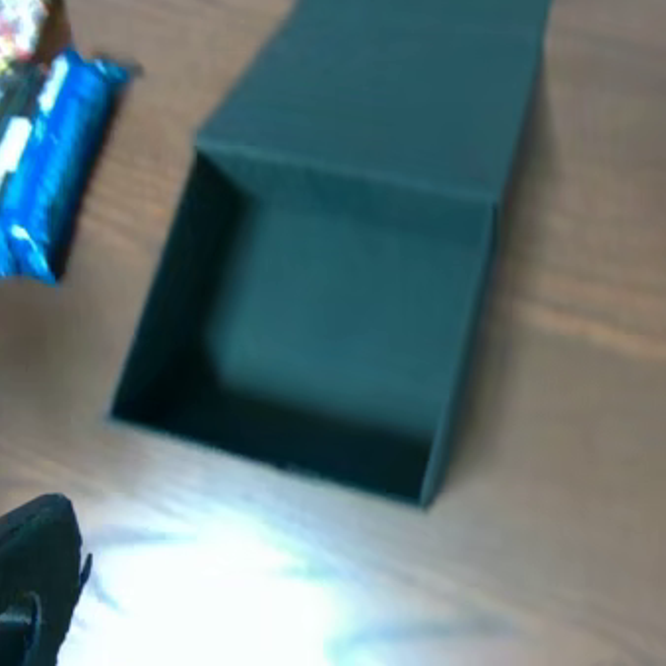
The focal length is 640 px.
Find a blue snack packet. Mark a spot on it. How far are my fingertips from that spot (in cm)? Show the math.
Where the fingertips would meet: at (379, 543), depth ≈ 9.5 cm
Blue snack packet: at (24, 239), depth ≈ 46.9 cm
Forward = object depth - fingertip depth = 46.9 - 9.5 = 37.4 cm
Right of the fingertips ≈ -26.2 cm
Down from the fingertips ≈ -8.6 cm
Total distance = sqrt(forward^2 + right^2 + down^2) = sqrt(37.4^2 + (-26.2)^2 + (-8.6)^2) = 46.5 cm
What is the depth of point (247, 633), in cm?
41.2
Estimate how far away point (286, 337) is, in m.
0.45
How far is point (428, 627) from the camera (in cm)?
39.5
